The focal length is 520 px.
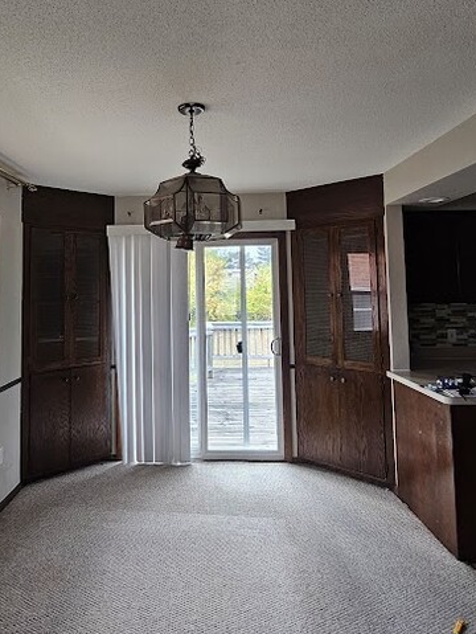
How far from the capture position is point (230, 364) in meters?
4.92

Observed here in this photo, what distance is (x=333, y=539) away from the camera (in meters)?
3.44

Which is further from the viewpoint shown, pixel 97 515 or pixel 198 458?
pixel 198 458

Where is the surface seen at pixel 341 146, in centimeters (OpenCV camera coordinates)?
(64, -108, 328)

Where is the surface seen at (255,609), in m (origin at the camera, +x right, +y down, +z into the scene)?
(0.06, 1.34, 2.68)

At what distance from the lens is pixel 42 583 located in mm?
2796

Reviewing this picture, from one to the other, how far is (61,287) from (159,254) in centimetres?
91

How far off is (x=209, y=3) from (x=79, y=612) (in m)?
2.65

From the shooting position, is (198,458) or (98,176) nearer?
(98,176)

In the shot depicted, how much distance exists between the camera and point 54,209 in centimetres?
421

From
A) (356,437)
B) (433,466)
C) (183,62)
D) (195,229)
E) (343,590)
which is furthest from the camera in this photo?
(356,437)

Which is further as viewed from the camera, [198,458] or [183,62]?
[198,458]

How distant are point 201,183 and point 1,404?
2.40m

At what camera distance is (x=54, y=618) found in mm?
2513

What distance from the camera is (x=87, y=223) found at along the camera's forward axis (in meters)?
4.48

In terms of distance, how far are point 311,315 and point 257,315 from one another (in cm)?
50

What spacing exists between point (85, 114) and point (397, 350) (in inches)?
113

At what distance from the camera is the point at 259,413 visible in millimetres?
4979

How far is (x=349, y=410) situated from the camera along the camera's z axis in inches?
176

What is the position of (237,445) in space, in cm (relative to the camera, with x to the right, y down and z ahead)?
(-4, 113, 498)

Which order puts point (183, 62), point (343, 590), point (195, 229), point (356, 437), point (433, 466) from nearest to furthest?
1. point (183, 62)
2. point (195, 229)
3. point (343, 590)
4. point (433, 466)
5. point (356, 437)

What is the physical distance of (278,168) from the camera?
3.83m

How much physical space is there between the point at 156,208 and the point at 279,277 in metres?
2.64
